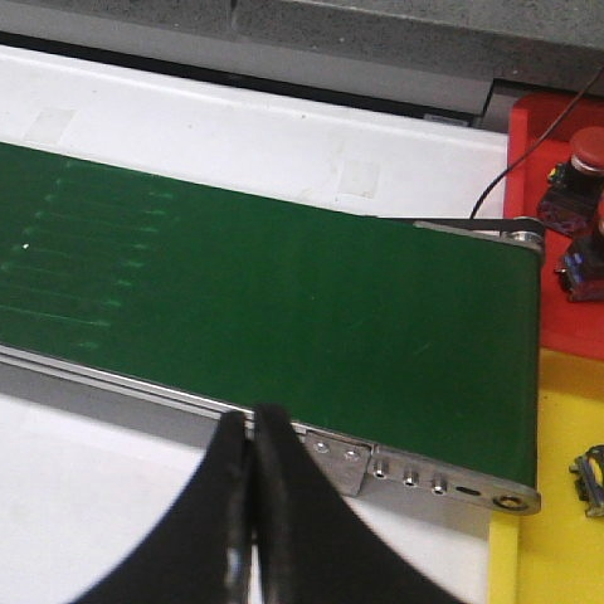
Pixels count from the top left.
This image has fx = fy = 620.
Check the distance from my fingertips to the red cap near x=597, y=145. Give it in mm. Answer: 398 mm.
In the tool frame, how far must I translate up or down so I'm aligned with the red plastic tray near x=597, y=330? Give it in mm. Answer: Down: 103 mm.
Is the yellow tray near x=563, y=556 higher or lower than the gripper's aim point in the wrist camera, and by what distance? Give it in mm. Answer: Down: 183 mm.
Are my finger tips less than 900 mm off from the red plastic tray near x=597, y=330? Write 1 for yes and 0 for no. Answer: 1
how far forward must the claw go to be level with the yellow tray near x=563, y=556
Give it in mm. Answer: 168 mm.
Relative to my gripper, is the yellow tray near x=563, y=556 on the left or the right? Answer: Right.
